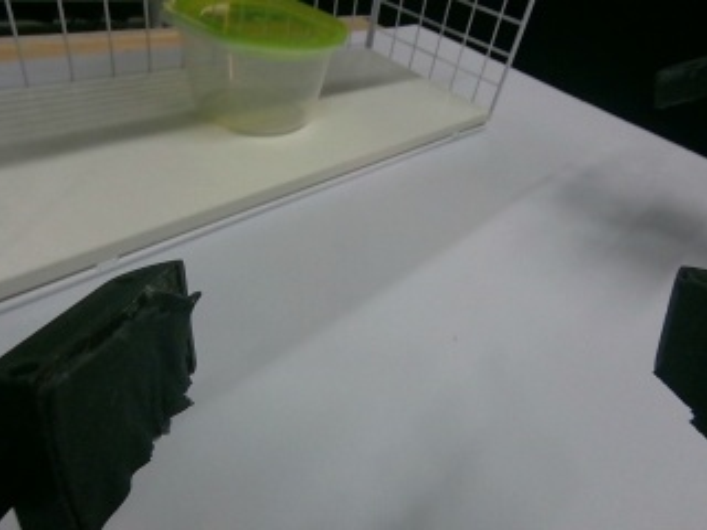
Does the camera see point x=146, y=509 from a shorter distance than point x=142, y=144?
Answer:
Yes
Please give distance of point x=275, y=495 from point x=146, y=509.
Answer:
39 mm
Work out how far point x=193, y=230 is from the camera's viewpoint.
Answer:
246 mm
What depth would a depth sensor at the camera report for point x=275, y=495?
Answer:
160 mm
